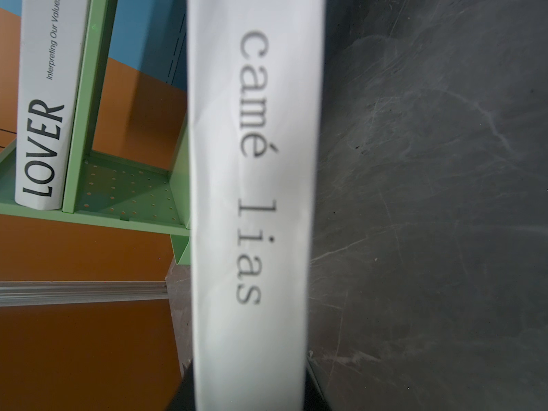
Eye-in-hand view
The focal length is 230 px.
hey which is further back, the point at (459,25) or the point at (35,74)
Between the point at (459,25) and the point at (35,74), the more distant from the lens is the point at (459,25).

which one is more distant the point at (80,140) or the point at (511,263)
Seen from the camera, of the point at (80,140) and the point at (511,263) the further one is the point at (80,140).

Figure out whether the point at (11,235) or the point at (403,80) is nearer the camera.
Of the point at (11,235) and the point at (403,80), the one nearer the lens is the point at (403,80).

The point at (73,245) — depth? Round it.
From the viewpoint of this photo, the point at (73,245) is 0.58 meters away.

